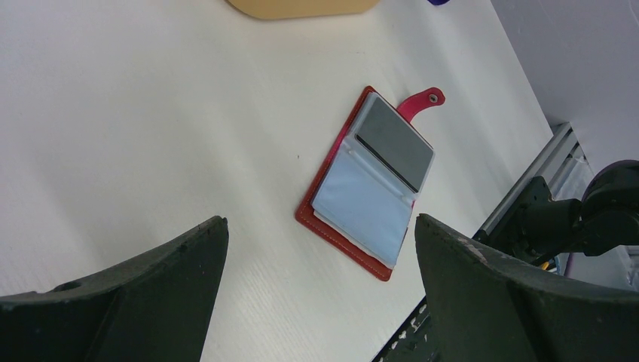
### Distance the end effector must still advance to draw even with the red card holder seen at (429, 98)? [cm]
Approx. 19.2 cm.

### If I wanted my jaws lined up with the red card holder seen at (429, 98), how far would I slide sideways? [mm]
109 mm right.

